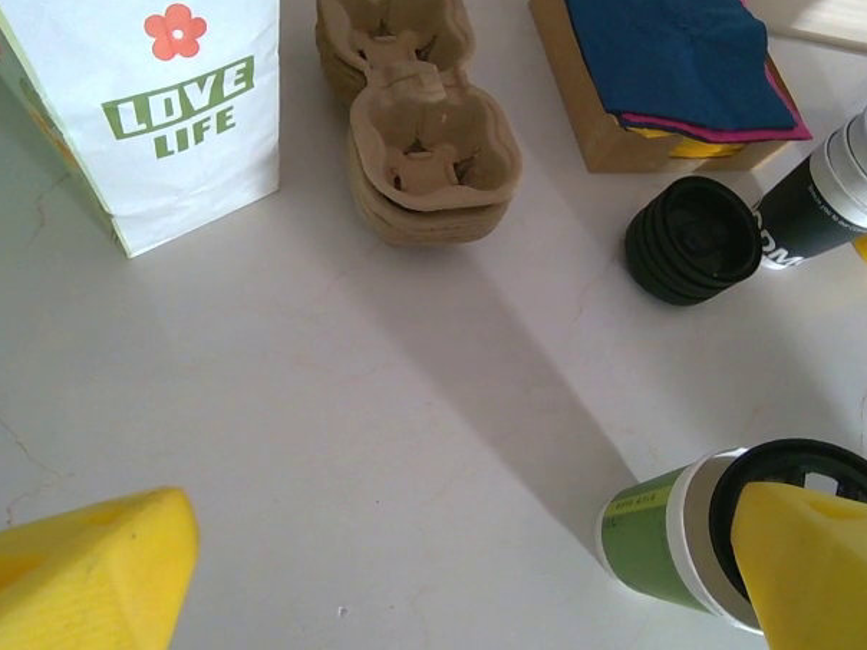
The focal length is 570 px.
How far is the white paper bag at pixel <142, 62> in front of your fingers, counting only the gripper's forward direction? It's 19.2 centimeters.
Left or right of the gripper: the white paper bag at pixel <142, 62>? Left, judging by the image.
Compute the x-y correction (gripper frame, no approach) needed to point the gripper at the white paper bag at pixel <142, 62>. Shift 13.7 centimeters left and 6.2 centimeters up.
